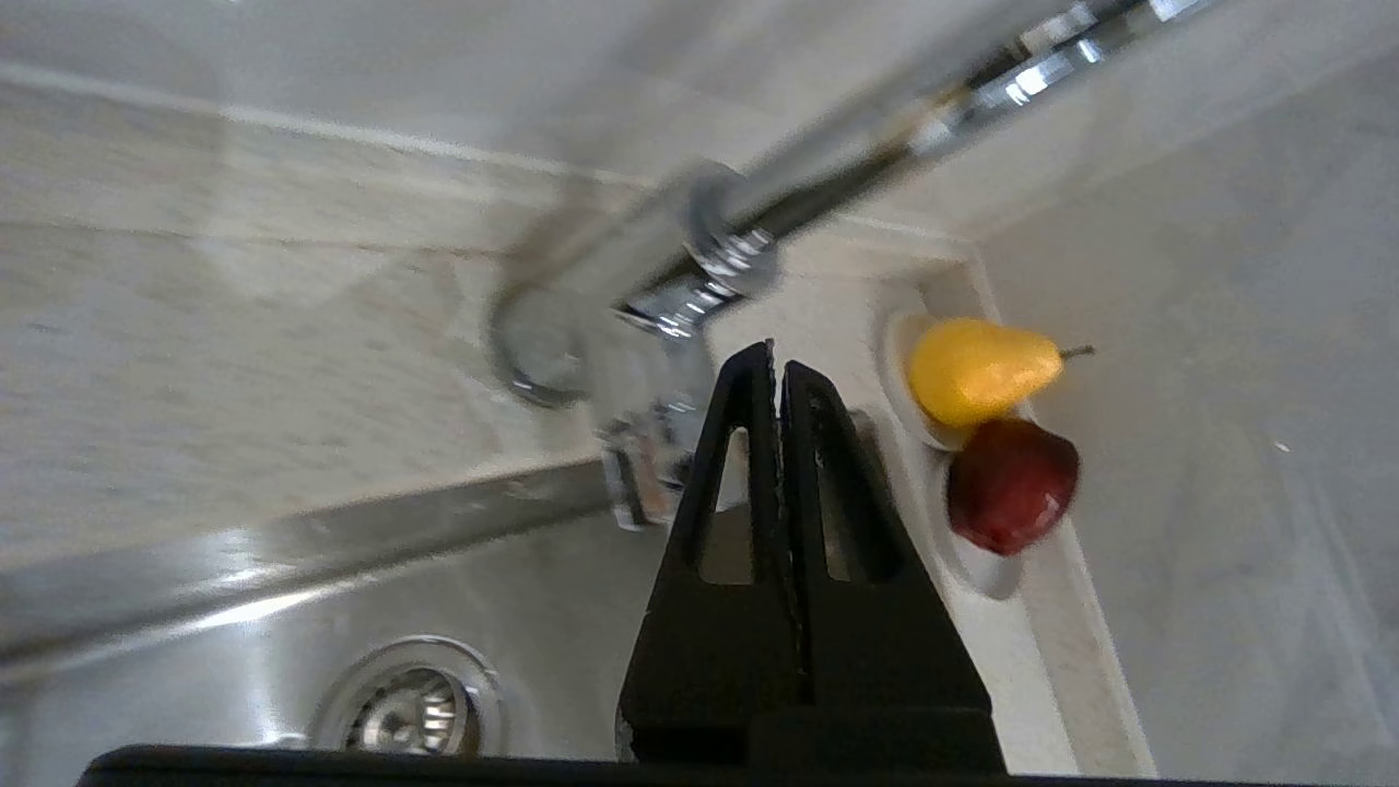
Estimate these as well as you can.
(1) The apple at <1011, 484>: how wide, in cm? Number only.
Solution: 7.5
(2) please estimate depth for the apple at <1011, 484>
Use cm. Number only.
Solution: 44.0
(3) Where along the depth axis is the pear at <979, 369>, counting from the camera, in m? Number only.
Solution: 0.461
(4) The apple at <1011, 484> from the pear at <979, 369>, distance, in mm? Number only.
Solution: 76
